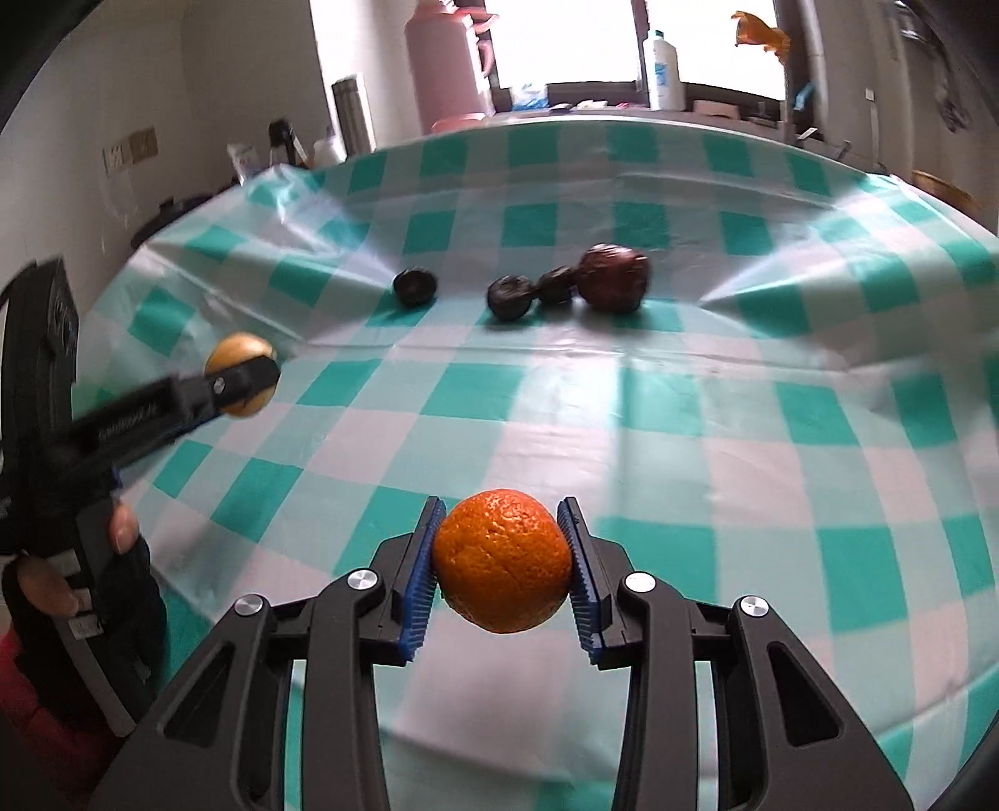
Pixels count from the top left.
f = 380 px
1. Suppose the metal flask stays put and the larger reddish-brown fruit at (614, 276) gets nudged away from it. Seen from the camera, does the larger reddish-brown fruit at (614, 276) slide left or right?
Right.
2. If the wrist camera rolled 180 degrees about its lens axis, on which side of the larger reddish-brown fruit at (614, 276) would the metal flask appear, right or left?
Right.
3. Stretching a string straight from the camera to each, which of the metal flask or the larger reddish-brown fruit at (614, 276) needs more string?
The metal flask.
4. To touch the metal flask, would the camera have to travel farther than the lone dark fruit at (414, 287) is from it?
Yes.
